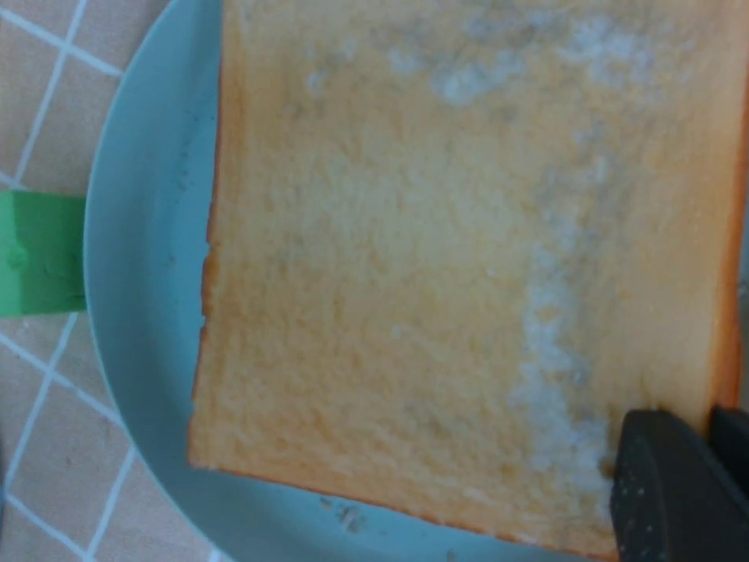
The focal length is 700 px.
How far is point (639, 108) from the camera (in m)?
0.11
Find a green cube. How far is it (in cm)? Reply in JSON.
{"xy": [3, 235], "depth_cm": 19.3}
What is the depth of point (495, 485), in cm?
11.8
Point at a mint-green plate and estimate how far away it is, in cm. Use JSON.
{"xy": [267, 521], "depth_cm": 19.7}
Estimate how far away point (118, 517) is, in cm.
22.7
